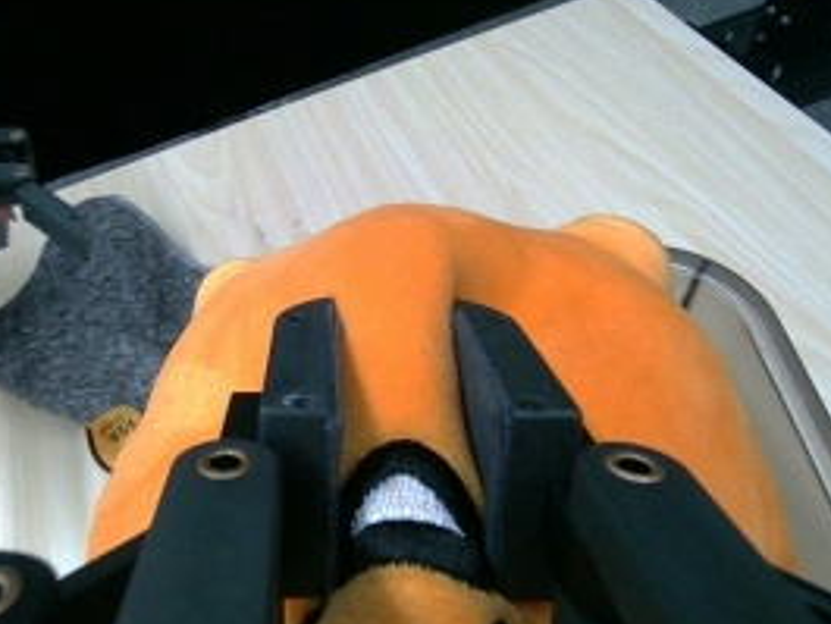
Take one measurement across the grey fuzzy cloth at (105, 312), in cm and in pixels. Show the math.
Physical size ≈ 12.1 cm
Edges: (28, 401), (169, 241)
Size in the image = √((169 − 28)² + (401 − 241)²) = 213 px
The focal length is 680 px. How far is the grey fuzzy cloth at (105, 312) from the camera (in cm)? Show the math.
Depth = focal length × physical size ÷ size in the image = 680 × 12.1 ÷ 213 = 38.6 cm
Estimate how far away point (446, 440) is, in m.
0.087
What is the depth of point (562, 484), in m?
0.076
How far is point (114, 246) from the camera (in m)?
0.396
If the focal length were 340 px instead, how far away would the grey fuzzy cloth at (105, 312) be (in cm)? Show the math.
Depth = focal length × physical size ÷ size in the image = 340 × 12.1 ÷ 213 = 19.3 cm
